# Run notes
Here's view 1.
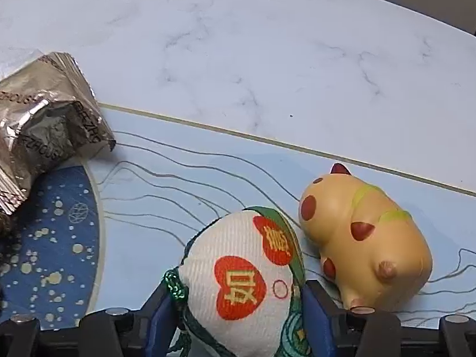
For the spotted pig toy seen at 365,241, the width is 4.7 cm.
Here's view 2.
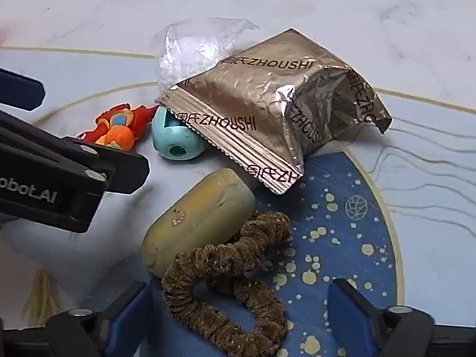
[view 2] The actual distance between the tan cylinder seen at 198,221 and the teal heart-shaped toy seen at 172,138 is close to 5.6 cm.
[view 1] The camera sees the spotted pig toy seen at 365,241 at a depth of 17.4 cm.
